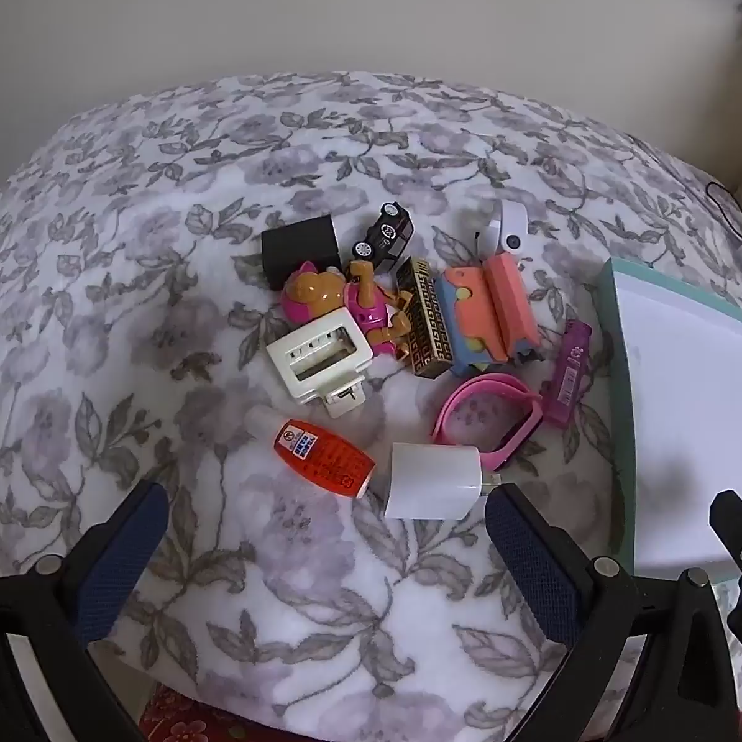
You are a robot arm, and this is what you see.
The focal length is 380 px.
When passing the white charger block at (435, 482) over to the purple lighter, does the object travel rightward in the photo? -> yes
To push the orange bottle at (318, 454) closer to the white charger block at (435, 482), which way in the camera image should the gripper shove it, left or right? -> right
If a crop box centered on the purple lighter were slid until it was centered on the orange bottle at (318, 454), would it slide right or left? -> left
